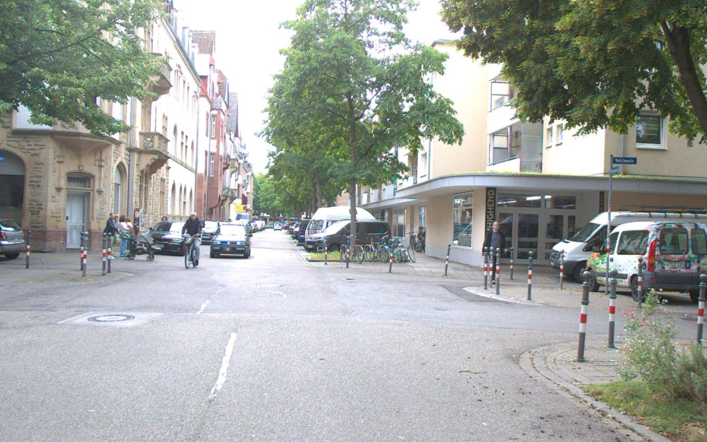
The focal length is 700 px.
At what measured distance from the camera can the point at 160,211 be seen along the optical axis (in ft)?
138

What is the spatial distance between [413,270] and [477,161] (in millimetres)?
19393

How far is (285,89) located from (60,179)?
993 centimetres

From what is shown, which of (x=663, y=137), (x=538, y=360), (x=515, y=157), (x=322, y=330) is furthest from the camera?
(x=515, y=157)

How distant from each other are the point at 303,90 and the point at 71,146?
32.5ft

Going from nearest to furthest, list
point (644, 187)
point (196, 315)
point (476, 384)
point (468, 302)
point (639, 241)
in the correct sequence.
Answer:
point (476, 384) < point (196, 315) < point (468, 302) < point (639, 241) < point (644, 187)

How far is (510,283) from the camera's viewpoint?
66.6ft

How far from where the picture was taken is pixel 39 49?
20001 millimetres

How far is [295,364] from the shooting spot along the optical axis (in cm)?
731

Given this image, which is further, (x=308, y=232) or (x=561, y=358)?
(x=308, y=232)

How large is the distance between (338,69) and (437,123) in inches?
187

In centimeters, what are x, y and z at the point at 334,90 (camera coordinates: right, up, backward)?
(-78, 523, -2932)

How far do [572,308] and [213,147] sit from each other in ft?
189

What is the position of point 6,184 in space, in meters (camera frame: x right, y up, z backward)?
(-15.77, 1.58, -31.88)

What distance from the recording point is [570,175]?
81.2 ft

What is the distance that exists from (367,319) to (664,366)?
5870mm

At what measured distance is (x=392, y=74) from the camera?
95.3 ft

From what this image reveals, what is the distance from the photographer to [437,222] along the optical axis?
35.1 m

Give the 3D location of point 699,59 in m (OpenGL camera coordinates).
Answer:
(13.35, 5.93, -26.72)

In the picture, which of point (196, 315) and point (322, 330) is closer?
point (322, 330)

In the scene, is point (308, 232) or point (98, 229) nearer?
point (98, 229)

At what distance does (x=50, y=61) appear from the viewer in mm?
19632

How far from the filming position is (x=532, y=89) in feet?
58.1
